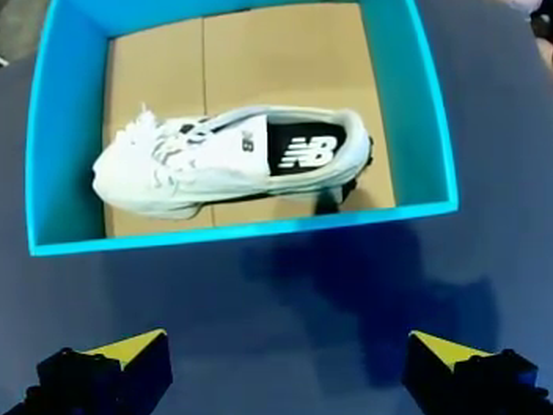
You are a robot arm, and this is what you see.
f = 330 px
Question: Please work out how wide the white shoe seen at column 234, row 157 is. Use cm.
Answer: approximately 7.9cm

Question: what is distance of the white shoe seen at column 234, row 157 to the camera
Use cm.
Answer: approximately 26.8cm

